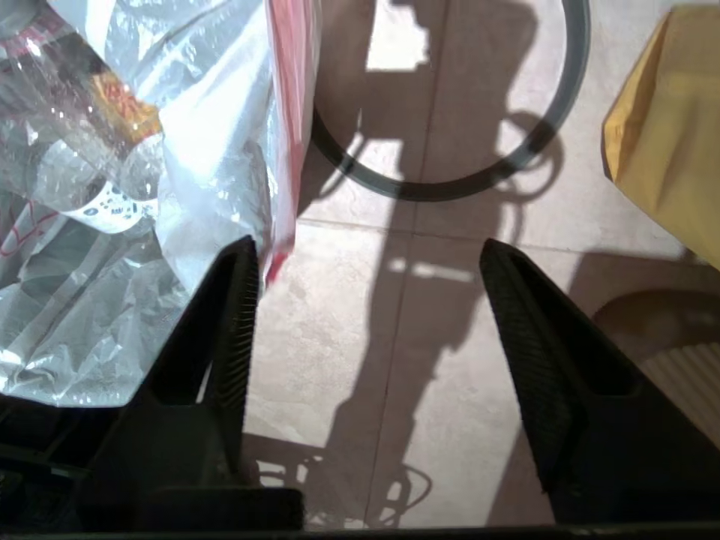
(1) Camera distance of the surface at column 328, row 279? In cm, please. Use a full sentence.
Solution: The surface at column 328, row 279 has a depth from the camera of 55.3 centimeters.
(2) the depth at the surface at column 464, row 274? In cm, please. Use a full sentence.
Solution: The z-distance from the camera to the surface at column 464, row 274 is 53.9 centimeters.
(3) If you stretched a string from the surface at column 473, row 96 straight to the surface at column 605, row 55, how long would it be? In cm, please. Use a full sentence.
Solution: In the real scene, the surface at column 473, row 96 and the surface at column 605, row 55 are separated by 11.5 centimeters, point to point.
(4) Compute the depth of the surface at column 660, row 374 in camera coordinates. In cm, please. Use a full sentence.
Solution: In this image, the depth of the surface at column 660, row 374 is roughly 43.5 centimeters.
